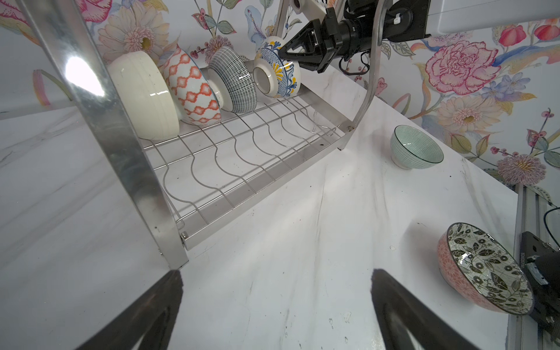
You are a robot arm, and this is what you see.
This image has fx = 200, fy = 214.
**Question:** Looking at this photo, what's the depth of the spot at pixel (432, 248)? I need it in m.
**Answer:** Depth: 0.347 m.

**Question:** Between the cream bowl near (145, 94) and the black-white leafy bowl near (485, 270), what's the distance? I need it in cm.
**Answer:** roughly 55.6 cm

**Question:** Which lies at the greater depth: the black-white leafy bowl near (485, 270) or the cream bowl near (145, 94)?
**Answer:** The black-white leafy bowl, it's more distant.

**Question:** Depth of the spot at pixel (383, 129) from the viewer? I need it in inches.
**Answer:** The spot at pixel (383, 129) sits about 21.9 in away.

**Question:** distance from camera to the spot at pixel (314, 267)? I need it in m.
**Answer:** The camera is 0.280 m from the spot at pixel (314, 267).

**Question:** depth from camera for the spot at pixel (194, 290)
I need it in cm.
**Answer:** Somewhere near 23.2 cm.

